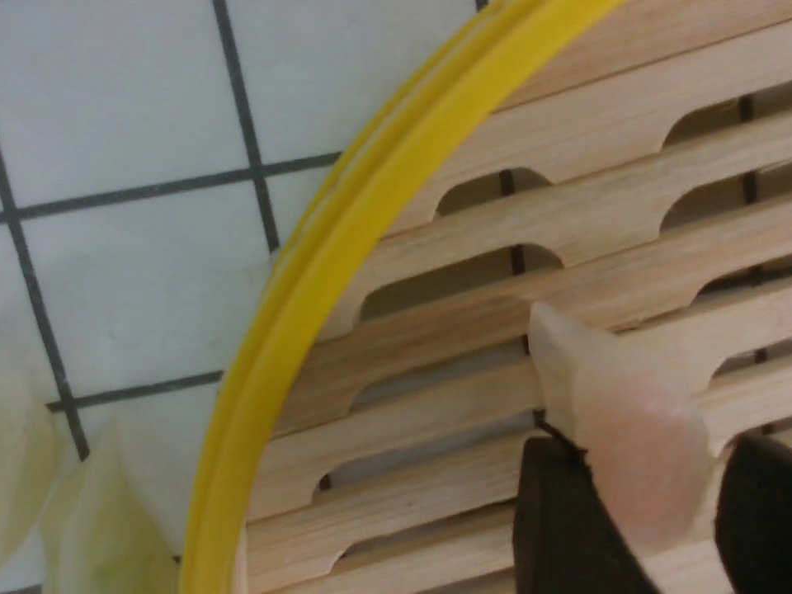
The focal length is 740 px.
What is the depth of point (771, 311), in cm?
12.8
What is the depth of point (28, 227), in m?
0.145
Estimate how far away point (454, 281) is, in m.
0.131
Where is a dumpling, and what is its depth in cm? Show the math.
Position in the image: (631, 449)
Opposite edges: (565, 314), (697, 515)
Span in the image = sqrt((697 - 565)^2 + (515 - 314)^2) = 240 px
Physical span: about 3.6 cm
Distance = focal length * physical span / span in the image = 740 * 3.6 / 240 = 11.1 cm
